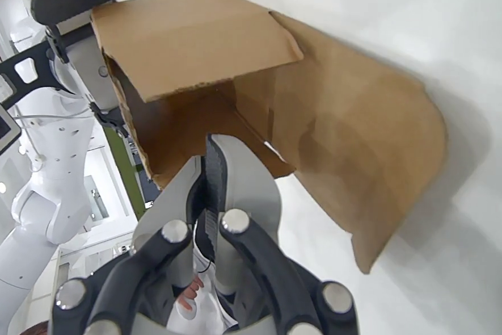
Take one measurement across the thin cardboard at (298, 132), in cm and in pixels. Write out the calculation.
True size ≈ 12.8 cm
Opposite edges: (102, 49), (426, 187)
Size in the image = √((426 - 102)² + (187 - 49)²) = 352 px
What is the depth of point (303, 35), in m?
0.110
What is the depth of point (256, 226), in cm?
8.0
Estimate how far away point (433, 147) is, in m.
0.072
